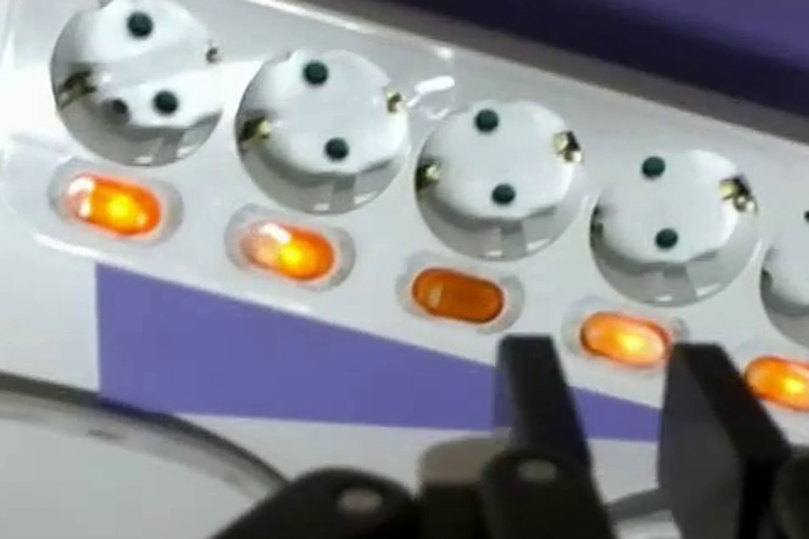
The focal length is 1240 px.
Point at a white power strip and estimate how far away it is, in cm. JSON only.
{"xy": [314, 153], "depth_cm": 29.9}
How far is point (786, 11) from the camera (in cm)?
30.5
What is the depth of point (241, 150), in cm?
28.6
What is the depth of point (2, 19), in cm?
30.8
